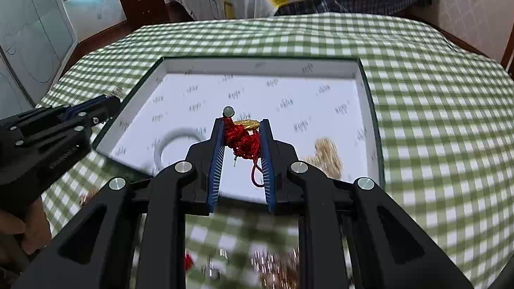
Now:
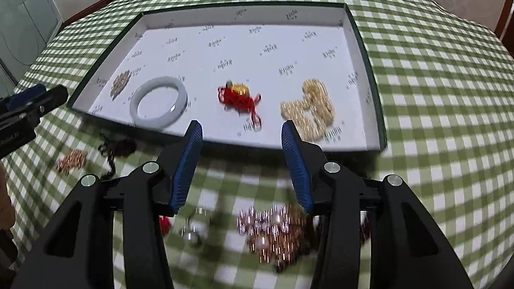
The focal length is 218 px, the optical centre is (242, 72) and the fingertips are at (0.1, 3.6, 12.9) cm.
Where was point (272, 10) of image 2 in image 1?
[289, 63]
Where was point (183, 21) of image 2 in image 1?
[203, 68]
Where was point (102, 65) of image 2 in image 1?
[125, 109]
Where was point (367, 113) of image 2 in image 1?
[372, 169]
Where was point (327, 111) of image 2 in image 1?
[336, 168]
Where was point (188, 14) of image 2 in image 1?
[208, 63]
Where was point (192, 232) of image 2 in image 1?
[212, 269]
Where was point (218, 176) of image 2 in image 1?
[237, 223]
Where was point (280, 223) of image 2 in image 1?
[288, 263]
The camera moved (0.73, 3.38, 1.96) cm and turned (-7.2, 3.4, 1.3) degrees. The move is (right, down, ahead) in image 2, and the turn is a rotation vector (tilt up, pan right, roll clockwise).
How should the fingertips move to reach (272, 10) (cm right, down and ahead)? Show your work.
Same point in image 1: (289, 63)
Lens distortion: too large to triangulate
Depth by eye ≈ 29.6 cm
Right of the camera ≈ 4.3 cm
Down from the camera ≈ -8.8 cm
From the fingertips = (right, down, depth) - fingertips = (4.3, -8.8, 29.6) - (0.1, 3.6, 12.9) = (4.2, -12.4, 16.7) cm
Between the fingers? no
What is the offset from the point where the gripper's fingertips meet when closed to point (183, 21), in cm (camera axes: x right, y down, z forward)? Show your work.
Same point in image 1: (203, 68)
Lens distortion: too large to triangulate
Depth by eye ≈ 33.7 cm
Right of the camera ≈ -9.5 cm
Down from the camera ≈ -8.3 cm
From the fingertips = (right, down, depth) - fingertips = (-9.5, -8.3, 33.7) - (0.1, 3.6, 12.9) = (-9.6, -11.9, 20.8) cm
Between the fingers? no
